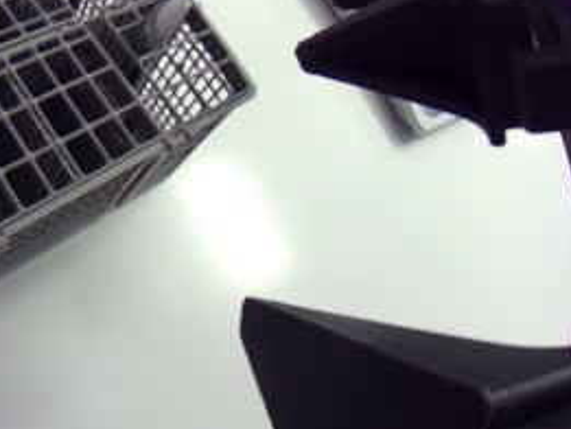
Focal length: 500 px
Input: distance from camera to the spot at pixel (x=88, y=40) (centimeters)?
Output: 20.6
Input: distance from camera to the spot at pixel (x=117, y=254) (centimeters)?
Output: 30.5
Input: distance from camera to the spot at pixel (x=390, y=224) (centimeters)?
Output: 45.8
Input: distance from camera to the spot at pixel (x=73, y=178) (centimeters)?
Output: 18.8
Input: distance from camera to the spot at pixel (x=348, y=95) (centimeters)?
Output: 48.5
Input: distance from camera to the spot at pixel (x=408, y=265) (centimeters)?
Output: 45.7
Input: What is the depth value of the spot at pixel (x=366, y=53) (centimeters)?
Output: 16.6
